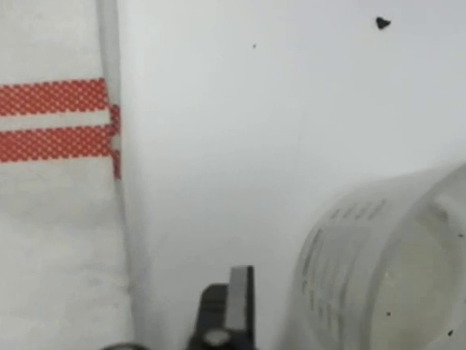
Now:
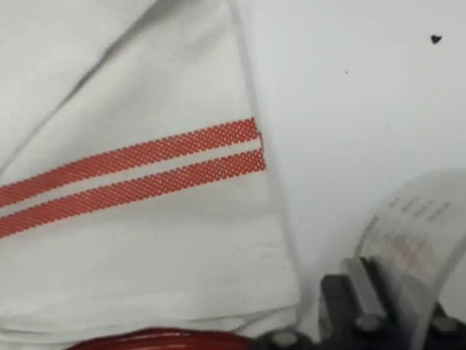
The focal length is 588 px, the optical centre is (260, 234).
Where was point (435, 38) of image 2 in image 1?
[381, 22]
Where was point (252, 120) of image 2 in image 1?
[101, 83]
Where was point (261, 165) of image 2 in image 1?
[104, 149]
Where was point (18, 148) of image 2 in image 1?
out of view
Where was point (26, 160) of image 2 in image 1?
out of view
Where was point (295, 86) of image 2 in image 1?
[177, 50]
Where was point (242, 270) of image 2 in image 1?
[52, 299]
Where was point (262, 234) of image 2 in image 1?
[92, 250]
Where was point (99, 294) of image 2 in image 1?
out of view
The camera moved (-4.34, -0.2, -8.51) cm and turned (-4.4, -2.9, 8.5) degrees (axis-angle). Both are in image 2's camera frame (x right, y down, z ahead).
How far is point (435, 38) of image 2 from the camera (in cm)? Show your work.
Same point in image 1: (381, 22)
Lens distortion: small
Without the rotation = (381, 22) rotated by (4.4, 2.9, -8.5) degrees = (379, -52)
Shift in y = -52 − 38 = -90 px
Pixels from centre = -52 − 234 = -286 px
Depth = (focal length × move down − pixels from centre × move ahead) ÷ shift = (588 × (-0.2) − (-286) × (-8.51)) ÷ (-90) = (-117.6 − 2433.86) ÷ (-90) = -2551.46 ÷ (-90) = 28.3 cm
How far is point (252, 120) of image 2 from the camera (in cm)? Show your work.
Same point in image 1: (101, 83)
Lens distortion: small
Without the rotation = (101, 83) rotated by (4.4, 2.9, -8.5) degrees = (105, 60)
Shift in x = 105 − 252 = -147 px
Pixels from centre = 105 − 260 = -155 px
Depth = (focal length × move right − pixels from centre × move ahead) ÷ shift = (588 × (-4.34) − (-155) × (-8.51)) ÷ (-147) = (-2551.92 − 1319.05) ÷ (-147) = -3870.97 ÷ (-147) = 26.3 cm
